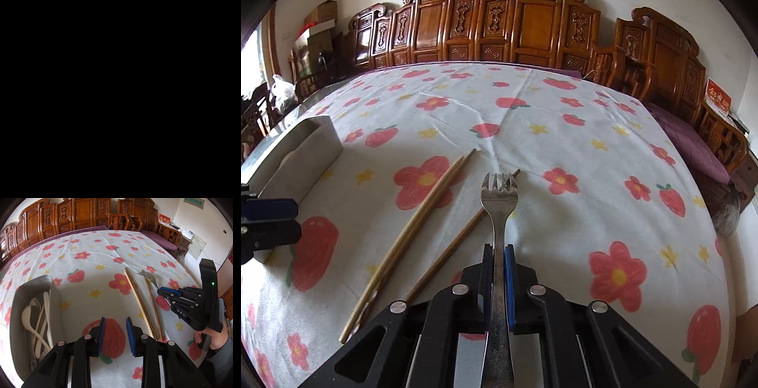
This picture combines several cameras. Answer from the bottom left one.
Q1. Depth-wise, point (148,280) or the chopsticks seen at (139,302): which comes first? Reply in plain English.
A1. The chopsticks seen at (139,302) sit closer.

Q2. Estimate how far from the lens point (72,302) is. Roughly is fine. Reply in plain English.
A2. Point (72,302) sits about 176 mm away.

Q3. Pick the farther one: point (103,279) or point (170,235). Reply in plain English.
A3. Point (170,235) is the more distant one.

